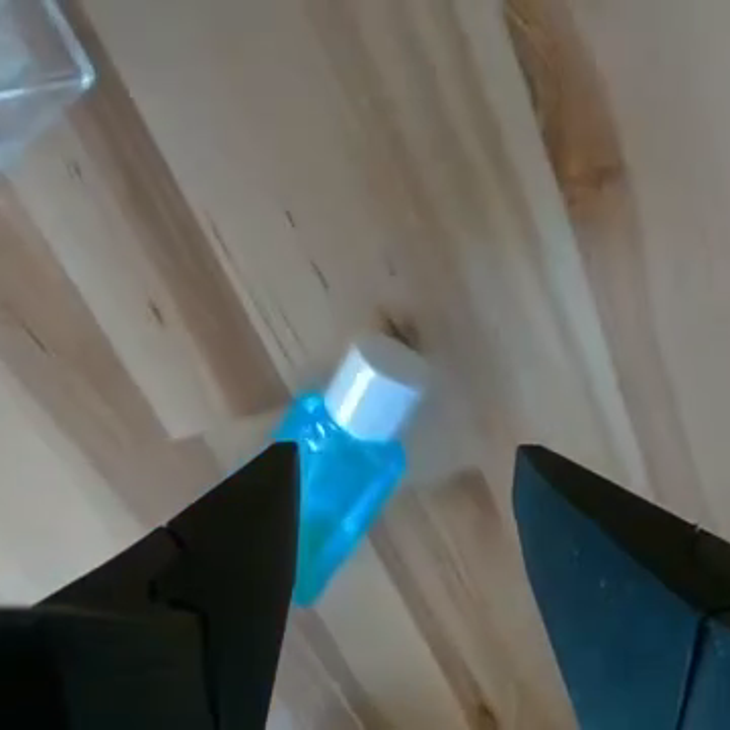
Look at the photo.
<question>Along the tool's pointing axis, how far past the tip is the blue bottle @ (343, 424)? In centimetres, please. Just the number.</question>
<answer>6.9</answer>
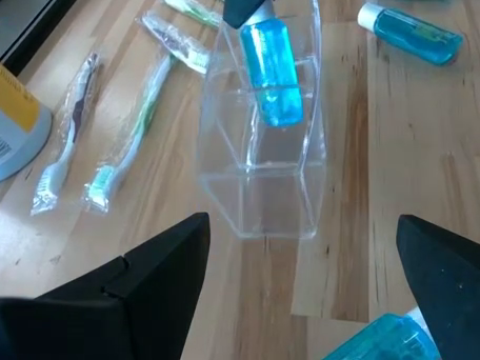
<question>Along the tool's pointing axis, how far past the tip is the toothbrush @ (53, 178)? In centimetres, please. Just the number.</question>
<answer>17.7</answer>
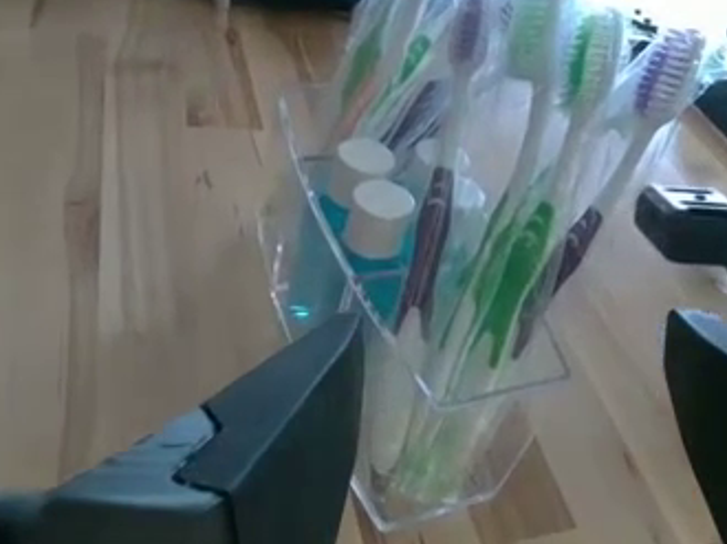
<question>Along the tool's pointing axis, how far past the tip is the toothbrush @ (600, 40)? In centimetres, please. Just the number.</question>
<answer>12.2</answer>
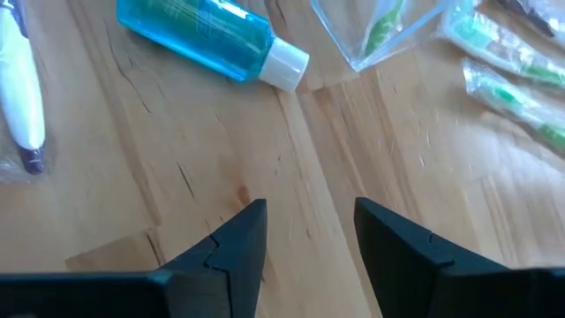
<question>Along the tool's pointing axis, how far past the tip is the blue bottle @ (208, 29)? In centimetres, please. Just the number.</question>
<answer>4.1</answer>
